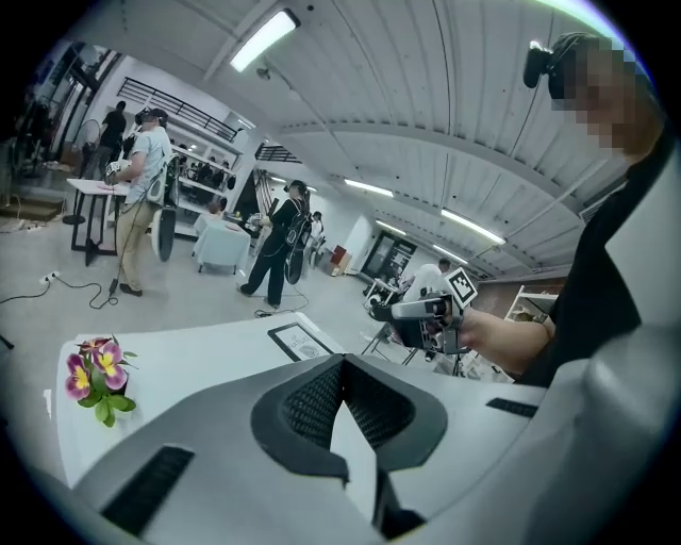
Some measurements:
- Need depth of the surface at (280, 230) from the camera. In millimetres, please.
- 1734 mm
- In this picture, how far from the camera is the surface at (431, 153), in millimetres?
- 1793 mm
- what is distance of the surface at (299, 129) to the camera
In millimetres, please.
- 2517 mm
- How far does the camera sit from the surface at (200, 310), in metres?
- 1.262 m
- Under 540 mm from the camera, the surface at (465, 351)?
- yes
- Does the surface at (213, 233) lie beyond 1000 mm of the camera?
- yes
